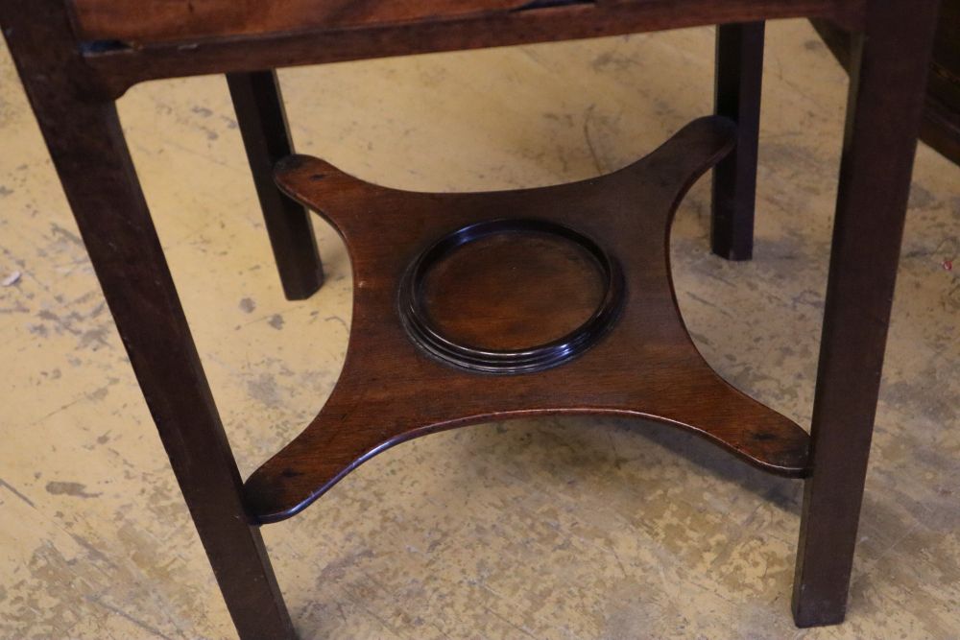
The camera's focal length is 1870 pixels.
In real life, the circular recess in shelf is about 13.3 cm long.
